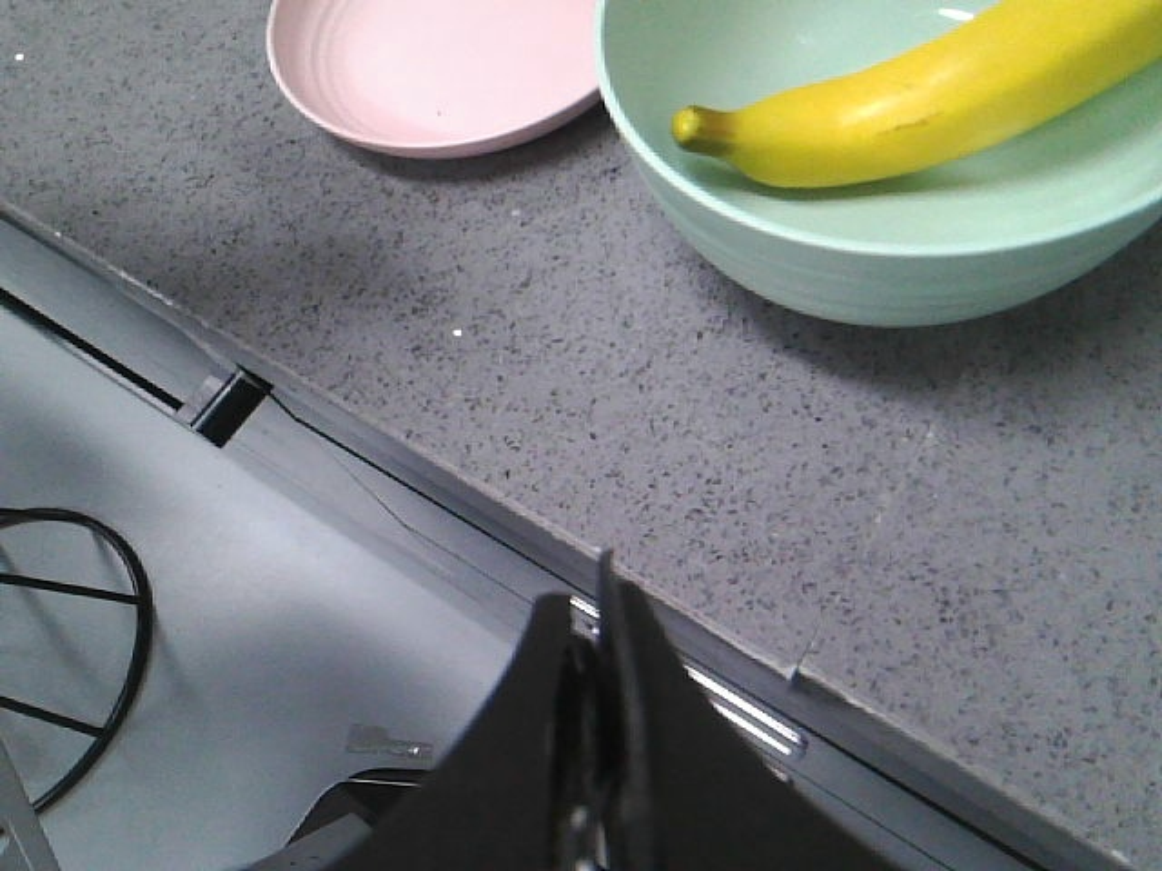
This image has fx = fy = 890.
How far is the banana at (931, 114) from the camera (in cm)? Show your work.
Actual span: about 4.0 cm
Endpoints: (910, 49), (947, 161)
Span in pixels = sqrt((947 - 910)^2 + (161 - 49)^2) = 118 px
Distance from the camera = focal length * actual span / span in pixels = 890 * 4.0 / 118 = 30.2 cm
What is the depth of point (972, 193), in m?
0.332
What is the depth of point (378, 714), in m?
1.178
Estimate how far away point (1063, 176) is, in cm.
31.7
